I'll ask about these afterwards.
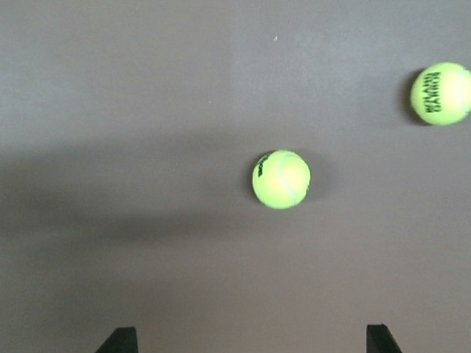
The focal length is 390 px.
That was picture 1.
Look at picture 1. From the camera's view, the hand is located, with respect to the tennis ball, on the left.
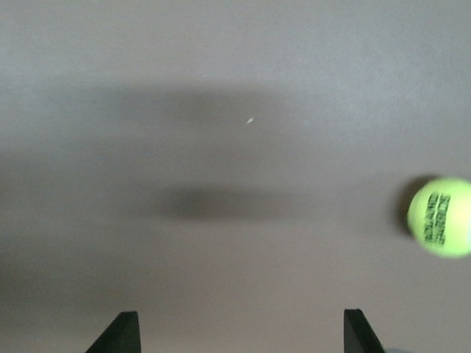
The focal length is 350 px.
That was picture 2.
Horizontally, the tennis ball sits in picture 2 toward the right.
